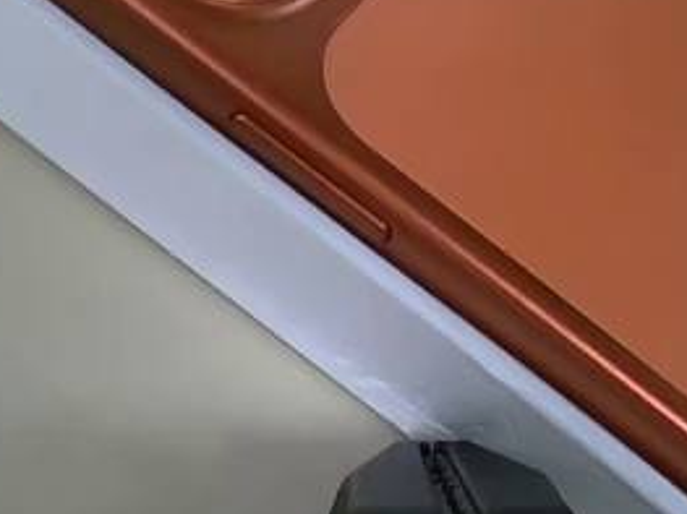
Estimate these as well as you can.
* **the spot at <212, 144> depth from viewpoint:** 8.7 cm
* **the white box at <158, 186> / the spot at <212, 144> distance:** 0.9 cm
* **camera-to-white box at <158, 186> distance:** 9.3 cm
